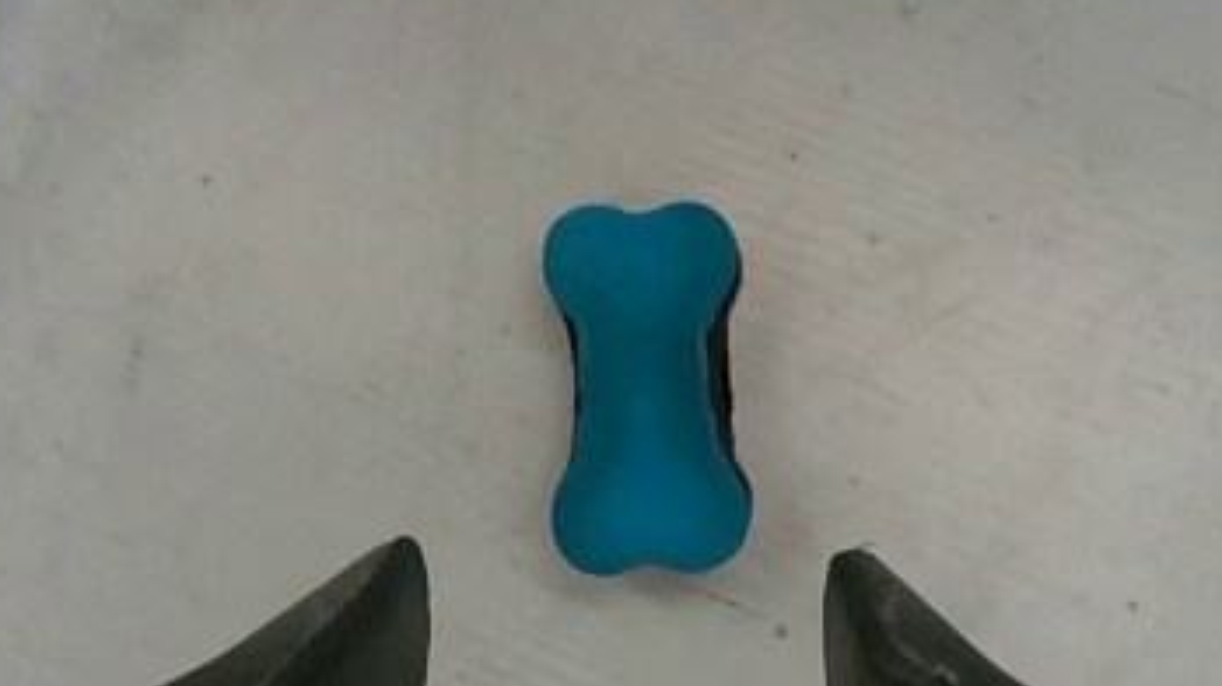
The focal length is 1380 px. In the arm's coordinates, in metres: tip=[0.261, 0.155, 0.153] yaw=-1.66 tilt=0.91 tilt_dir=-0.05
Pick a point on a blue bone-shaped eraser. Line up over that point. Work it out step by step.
Blue bone-shaped eraser: at (646, 285)
Where the gripper would land: (678, 527)
Error right in the picture ≈ -0.007 m
Error up in the picture ≈ 0.047 m
Picture right, in the arm's axes = (cos(yaw), sin(yaw)) = (cos(-1.66), sin(-1.66)) = (-0.089, -0.996)
Picture up, in the arm's axes = (-sin(yaw), cos(yaw)) = (0.996, -0.089)
Move = error right · picture right + error up · picture up = -0.007 · (-0.089, -0.996) + 0.047 · (0.996, -0.089) = (0.047, 0.003) m
Goal = tip + move = (0.261, 0.155) + (0.047, 0.003) = (0.308, 0.158) m
Length of the move = √(0.047² + 0.003²) = 0.047 m
Lined up to begin with (within 0.02 m)? 0.047 ≥ 0.02, so no
